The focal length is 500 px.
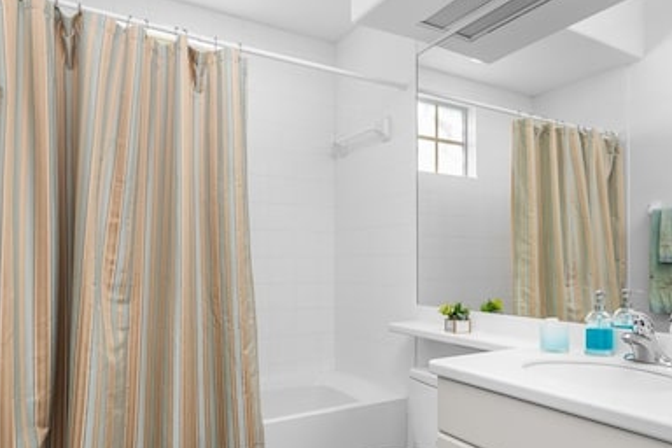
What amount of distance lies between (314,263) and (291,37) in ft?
4.21

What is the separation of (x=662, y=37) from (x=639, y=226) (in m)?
0.52

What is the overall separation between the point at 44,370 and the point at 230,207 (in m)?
0.80

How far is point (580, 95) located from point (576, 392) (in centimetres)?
100

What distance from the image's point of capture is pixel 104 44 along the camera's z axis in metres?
1.89

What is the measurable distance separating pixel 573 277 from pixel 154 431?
1.54 meters

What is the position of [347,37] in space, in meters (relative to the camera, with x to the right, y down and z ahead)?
(0.09, -1.05, 2.99)

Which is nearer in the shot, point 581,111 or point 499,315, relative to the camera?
point 581,111

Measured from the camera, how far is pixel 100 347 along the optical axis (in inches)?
68.0

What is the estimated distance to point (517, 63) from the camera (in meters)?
1.77

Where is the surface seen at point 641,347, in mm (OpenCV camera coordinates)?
(789, 317, 1189)

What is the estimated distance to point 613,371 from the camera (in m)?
1.20

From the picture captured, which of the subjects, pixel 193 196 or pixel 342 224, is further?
pixel 342 224

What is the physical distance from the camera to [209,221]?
79.5 inches

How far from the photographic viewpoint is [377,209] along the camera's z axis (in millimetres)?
2640

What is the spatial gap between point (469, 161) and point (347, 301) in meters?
1.21

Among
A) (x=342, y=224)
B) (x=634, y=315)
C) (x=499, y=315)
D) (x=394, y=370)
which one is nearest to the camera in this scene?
(x=634, y=315)

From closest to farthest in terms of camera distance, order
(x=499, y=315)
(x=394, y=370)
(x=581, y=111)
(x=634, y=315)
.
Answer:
(x=634, y=315)
(x=581, y=111)
(x=499, y=315)
(x=394, y=370)

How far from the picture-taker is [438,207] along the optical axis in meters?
2.17

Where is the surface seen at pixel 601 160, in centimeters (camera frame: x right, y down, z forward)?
(82, -20, 148)

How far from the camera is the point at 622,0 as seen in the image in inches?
55.6

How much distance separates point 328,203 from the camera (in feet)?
10.0

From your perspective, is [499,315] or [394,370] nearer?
[499,315]
